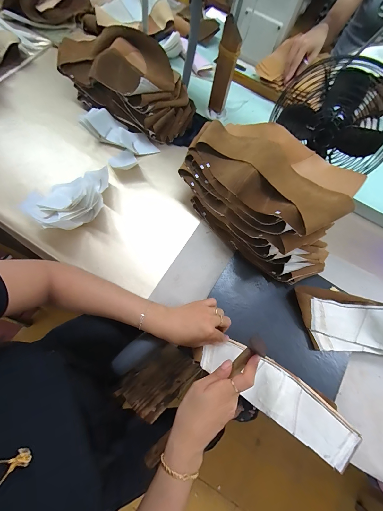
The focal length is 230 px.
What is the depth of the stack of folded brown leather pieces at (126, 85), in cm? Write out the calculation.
Opposite edges: (62, 40), (193, 118)
Real size: about 40.2 cm
Size in the image = sqrt((193 - 62)^2 + (118 - 40)^2) = 152 px
Distance from the camera = focal length * real size / size in the image = 230 * 40.2 / 152 = 60.8 cm
